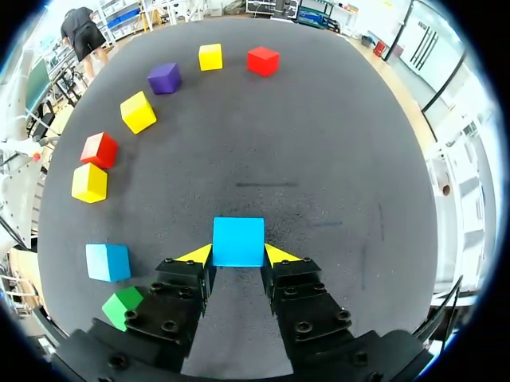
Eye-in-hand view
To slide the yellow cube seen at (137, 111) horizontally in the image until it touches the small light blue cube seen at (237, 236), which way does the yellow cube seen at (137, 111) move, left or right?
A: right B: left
A
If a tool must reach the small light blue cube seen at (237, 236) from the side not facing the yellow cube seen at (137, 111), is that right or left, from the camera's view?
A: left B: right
B
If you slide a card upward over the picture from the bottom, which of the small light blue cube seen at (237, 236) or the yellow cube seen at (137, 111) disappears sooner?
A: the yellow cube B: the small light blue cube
B
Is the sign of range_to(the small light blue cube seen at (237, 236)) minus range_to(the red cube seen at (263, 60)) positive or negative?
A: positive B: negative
B
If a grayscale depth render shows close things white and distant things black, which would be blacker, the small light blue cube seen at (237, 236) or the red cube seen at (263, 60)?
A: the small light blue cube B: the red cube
B
